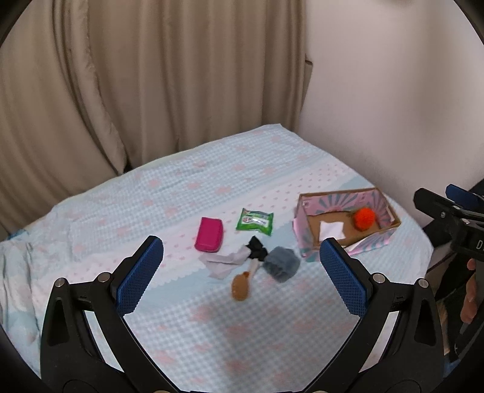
Suppose this picture is shown in a mirrored, selfie-style preview. Does the orange pompom appear on the right or left side of the pink pouch?
Answer:
Left
Taking horizontal pixel position as a number rising toward the right, does the orange pompom score lower than the pink pouch?
Answer:
No
